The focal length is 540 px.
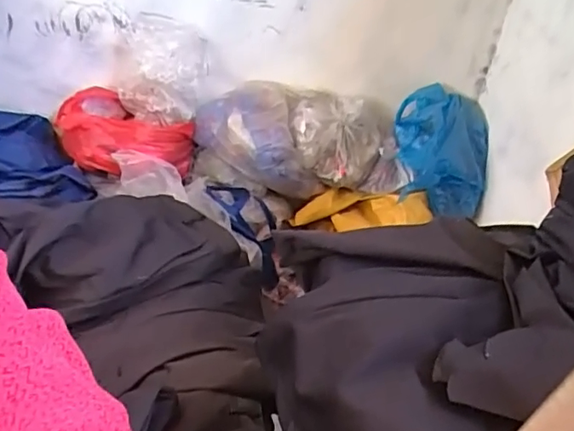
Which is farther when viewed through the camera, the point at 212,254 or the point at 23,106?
the point at 23,106

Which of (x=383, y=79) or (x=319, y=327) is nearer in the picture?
(x=319, y=327)

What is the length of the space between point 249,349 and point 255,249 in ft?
1.65

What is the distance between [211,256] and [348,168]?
592mm

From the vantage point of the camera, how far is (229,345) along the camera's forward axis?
0.84m

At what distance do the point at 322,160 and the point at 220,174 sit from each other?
10.50 inches

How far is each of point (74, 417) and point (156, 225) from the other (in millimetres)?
741

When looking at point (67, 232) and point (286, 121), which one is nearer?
point (67, 232)

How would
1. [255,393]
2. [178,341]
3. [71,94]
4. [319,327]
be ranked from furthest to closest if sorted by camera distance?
[71,94]
[178,341]
[255,393]
[319,327]

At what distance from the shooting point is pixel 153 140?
1369mm

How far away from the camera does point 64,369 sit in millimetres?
294

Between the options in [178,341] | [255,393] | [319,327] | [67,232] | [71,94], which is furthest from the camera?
[71,94]

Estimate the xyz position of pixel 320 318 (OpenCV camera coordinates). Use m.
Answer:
(0.033, 0.102, 0.538)

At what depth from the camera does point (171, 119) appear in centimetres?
141.1

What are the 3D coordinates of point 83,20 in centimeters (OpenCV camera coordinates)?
(-52.0, -49.6, 138.2)

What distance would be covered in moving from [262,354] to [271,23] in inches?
41.50

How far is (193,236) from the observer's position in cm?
101.4

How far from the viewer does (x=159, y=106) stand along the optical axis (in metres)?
1.40

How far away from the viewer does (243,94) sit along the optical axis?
138.0 centimetres

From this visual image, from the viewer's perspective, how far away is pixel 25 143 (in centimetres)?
147.1

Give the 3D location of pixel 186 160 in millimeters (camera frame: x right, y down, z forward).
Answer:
(-267, -145, 1434)

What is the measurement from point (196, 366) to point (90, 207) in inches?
14.01

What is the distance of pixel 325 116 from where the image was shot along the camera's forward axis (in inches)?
55.55
